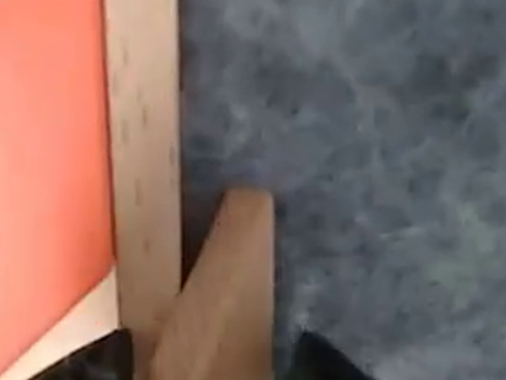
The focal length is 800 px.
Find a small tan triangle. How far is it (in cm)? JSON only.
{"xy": [210, 366], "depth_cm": 11.2}
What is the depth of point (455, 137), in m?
0.113
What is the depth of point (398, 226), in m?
0.119
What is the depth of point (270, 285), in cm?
11.6
